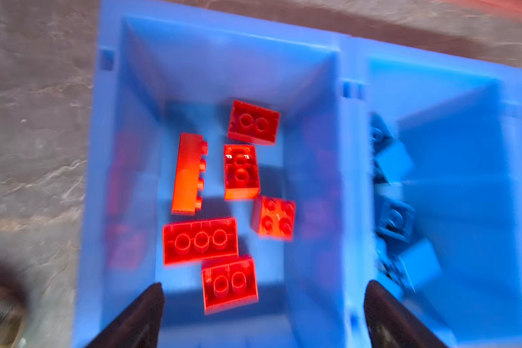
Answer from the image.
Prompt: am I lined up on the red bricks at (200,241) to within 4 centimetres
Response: No

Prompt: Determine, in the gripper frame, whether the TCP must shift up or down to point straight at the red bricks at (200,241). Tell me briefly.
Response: You'd move down.

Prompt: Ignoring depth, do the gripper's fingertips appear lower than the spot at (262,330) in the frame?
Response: No.

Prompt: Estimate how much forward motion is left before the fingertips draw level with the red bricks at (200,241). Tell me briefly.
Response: Approximately 9.2 centimetres.

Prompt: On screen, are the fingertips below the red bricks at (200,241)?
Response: Yes.

